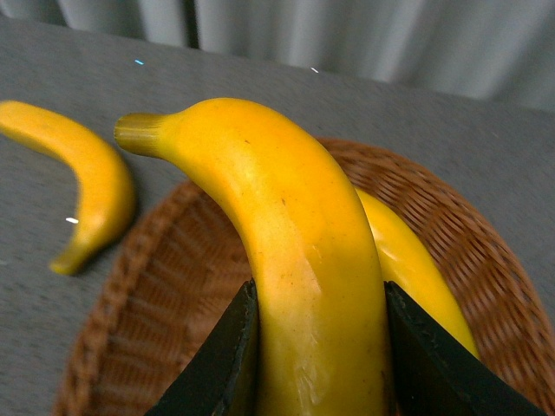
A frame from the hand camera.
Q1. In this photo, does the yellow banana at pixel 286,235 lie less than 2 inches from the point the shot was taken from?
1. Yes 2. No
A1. 2

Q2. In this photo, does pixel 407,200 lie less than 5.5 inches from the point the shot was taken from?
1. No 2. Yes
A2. 1

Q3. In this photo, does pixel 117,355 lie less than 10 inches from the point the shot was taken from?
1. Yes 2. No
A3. 1

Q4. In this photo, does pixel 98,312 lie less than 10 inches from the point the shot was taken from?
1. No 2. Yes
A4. 2

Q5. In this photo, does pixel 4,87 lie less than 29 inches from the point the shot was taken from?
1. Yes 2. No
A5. 1

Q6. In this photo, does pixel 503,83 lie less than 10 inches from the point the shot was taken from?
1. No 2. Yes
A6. 1

